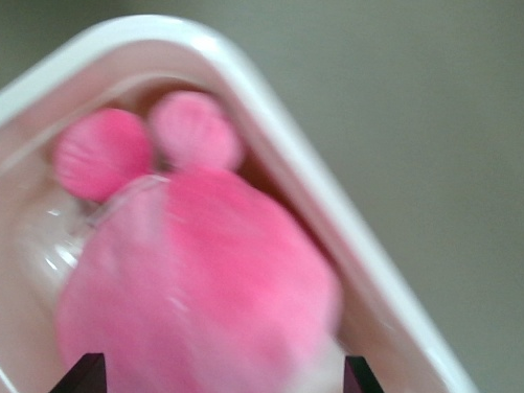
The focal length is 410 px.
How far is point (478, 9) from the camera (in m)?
0.357
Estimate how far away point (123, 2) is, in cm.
32.4
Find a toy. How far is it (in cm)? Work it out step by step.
Location: (205, 295)
Edge pixels: (57, 341), (268, 195)
Size in pixels = √((268 − 57)² + (341 − 195)²) = 257 px
Physical size ≈ 13.3 cm
Depth = focal length × physical size ÷ size in pixels = 410 × 13.3 ÷ 257 = 21.2 cm
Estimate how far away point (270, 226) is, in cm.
21.1
